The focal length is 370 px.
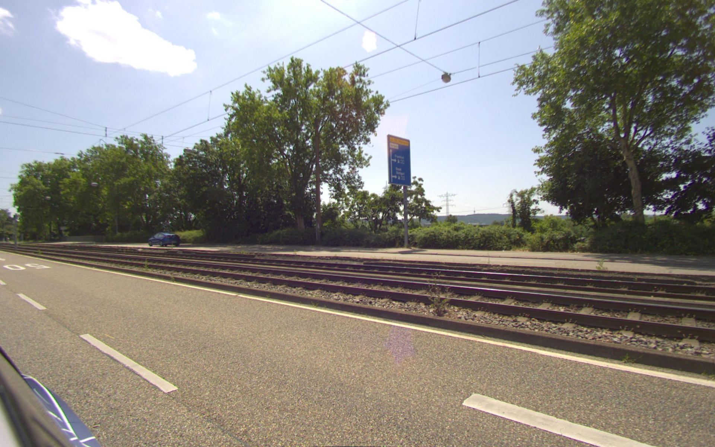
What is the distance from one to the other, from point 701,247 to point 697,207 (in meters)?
3.58

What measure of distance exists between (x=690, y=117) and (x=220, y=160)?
131ft

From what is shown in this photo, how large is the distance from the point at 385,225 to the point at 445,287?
25.7 metres

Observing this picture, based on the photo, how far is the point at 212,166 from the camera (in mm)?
40716

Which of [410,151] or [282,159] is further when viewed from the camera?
[282,159]

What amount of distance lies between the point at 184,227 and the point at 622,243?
51.9 meters

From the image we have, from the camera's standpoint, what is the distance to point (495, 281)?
935 cm

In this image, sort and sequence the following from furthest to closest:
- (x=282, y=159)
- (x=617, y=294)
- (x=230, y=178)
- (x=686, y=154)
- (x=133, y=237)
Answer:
(x=133, y=237), (x=230, y=178), (x=282, y=159), (x=686, y=154), (x=617, y=294)

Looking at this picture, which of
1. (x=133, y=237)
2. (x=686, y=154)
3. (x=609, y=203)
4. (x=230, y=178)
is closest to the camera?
(x=686, y=154)

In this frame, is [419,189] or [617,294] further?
[419,189]

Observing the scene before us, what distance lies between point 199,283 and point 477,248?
18052 mm

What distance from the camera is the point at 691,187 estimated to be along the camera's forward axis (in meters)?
19.1

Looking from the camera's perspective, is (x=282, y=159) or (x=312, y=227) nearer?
(x=282, y=159)

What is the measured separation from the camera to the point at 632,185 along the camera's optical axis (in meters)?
20.3

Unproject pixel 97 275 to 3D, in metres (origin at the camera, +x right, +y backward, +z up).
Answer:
(-9.89, -14.44, -2.03)

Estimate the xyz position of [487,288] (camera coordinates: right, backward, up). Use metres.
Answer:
(3.10, -8.49, -1.47)

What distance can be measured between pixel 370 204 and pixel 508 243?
17714 millimetres

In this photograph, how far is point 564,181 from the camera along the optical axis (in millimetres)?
23008

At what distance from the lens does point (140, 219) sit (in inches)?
2473

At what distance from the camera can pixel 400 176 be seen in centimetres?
2685

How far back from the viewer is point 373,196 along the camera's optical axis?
40.9 m

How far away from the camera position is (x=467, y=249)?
79.5ft

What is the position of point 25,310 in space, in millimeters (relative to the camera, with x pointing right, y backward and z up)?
(-6719, -7638, -1756)
